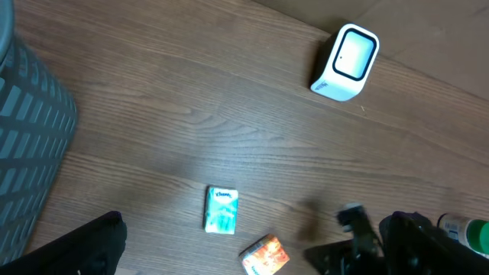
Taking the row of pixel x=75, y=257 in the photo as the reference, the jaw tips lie above it.
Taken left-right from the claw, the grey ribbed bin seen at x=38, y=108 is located 8 inches left.
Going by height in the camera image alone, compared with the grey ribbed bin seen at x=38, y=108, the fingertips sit lower.
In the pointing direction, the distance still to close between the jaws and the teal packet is 10 inches.
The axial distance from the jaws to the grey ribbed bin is 6 inches.
